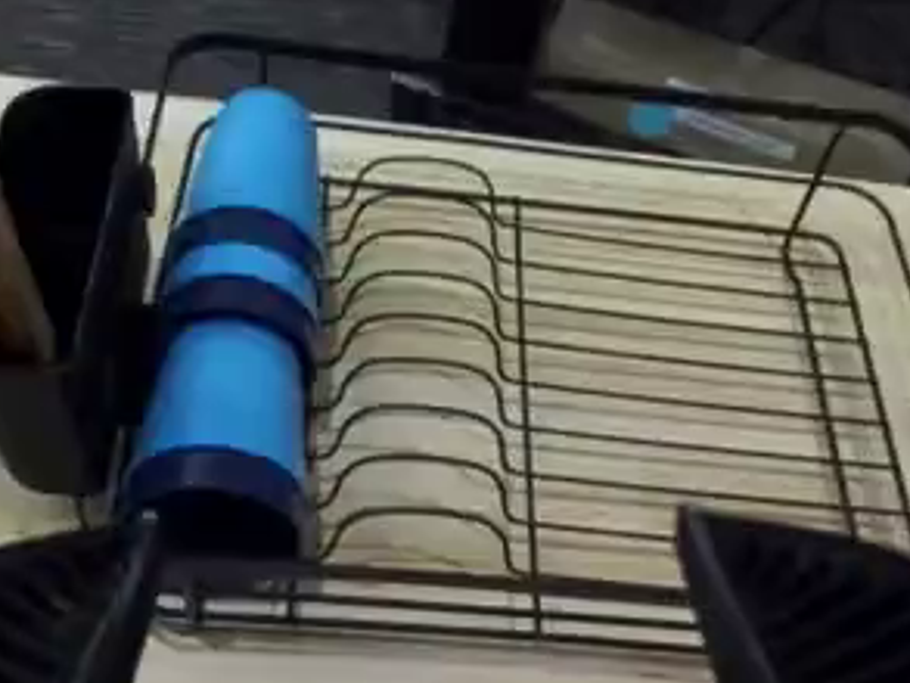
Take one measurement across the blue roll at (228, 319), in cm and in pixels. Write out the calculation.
Actual size ≈ 6.8 cm
Edge pixels: (164, 316), (319, 324)
Size in the image = √((319 − 164)² + (324 − 316)²) = 155 px
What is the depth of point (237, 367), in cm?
47.2
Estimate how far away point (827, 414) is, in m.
0.612
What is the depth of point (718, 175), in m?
0.709
